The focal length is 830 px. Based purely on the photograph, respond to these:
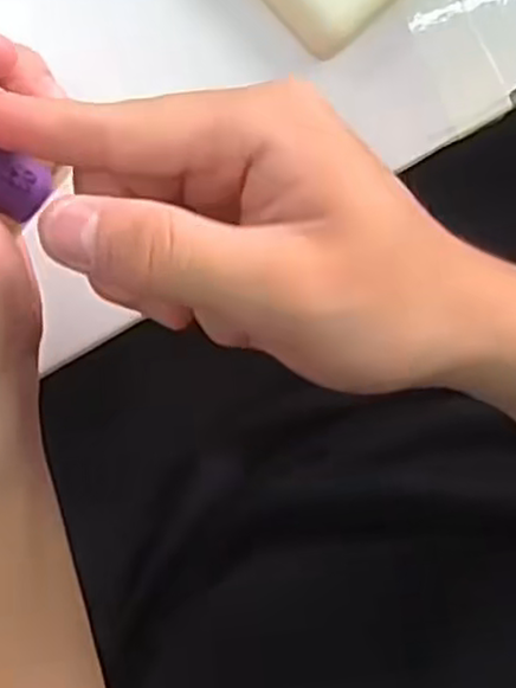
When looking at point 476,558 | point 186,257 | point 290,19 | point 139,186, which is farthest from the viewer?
point 476,558

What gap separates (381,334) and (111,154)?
8.0cm

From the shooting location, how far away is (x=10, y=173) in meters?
0.227

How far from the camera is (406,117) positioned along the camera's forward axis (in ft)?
1.033

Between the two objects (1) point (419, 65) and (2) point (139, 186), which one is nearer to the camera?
(2) point (139, 186)

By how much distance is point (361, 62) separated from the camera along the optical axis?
12.26 inches

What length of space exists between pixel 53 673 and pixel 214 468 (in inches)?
6.15

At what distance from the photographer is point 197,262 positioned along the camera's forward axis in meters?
0.190

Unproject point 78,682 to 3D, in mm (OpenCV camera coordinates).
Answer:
(-67, 125, 329)

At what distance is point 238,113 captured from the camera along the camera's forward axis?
0.201m

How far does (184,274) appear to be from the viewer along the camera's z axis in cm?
19.1

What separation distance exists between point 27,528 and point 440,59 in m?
0.222

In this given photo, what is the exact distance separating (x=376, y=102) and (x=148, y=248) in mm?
161

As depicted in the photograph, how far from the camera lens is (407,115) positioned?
1.033 feet

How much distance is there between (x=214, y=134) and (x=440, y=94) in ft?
0.472

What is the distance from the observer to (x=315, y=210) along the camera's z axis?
0.198 meters

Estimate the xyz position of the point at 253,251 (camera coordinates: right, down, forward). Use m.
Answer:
(-0.001, -0.022, 0.192)

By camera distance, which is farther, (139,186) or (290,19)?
(290,19)

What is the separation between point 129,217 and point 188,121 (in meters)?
0.030

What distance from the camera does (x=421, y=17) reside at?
0.998 ft

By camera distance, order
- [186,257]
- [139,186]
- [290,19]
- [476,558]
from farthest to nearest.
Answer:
[476,558], [290,19], [139,186], [186,257]

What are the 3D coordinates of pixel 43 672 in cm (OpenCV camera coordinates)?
(-7.4, 11.1, 30.2)

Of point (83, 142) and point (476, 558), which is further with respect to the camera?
point (476, 558)
